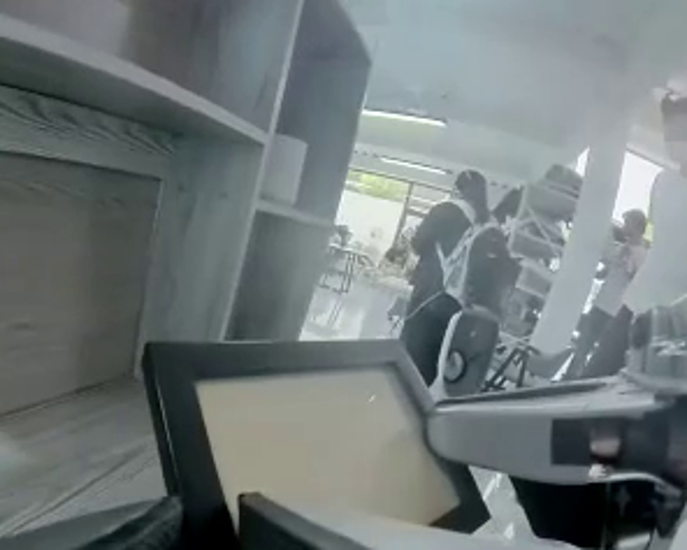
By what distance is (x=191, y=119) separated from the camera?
0.28m

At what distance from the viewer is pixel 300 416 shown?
0.13 m

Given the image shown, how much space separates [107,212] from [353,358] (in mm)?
318

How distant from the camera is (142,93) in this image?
20.7cm

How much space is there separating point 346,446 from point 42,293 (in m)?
0.33

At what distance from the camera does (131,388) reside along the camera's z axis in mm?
388

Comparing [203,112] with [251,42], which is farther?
[251,42]

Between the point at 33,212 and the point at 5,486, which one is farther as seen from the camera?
the point at 33,212

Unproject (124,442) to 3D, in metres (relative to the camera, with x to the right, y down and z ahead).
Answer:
(-0.220, 0.178, 0.290)

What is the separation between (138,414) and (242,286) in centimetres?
34.1

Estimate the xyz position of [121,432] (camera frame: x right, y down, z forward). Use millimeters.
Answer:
(-231, 173, 302)

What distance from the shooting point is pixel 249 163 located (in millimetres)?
352

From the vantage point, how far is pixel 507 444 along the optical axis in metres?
0.14

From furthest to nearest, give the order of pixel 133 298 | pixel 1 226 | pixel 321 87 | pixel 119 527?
1. pixel 321 87
2. pixel 133 298
3. pixel 1 226
4. pixel 119 527

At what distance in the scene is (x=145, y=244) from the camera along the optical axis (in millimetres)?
384

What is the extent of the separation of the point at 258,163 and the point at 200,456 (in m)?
0.31

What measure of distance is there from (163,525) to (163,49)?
438mm

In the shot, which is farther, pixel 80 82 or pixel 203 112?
pixel 203 112

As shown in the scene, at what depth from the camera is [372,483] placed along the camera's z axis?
0.13 m

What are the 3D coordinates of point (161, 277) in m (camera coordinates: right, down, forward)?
(-0.219, -0.002, 0.391)

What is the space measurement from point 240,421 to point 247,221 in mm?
273

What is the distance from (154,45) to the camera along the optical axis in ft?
1.04

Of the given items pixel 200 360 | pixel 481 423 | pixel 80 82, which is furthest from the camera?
pixel 80 82
